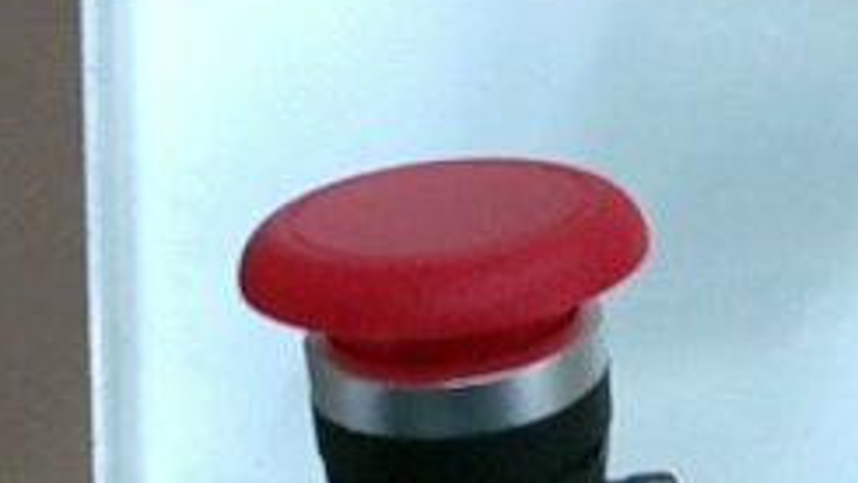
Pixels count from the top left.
the red button near (439, 271) grip opening ... 3.9 cm
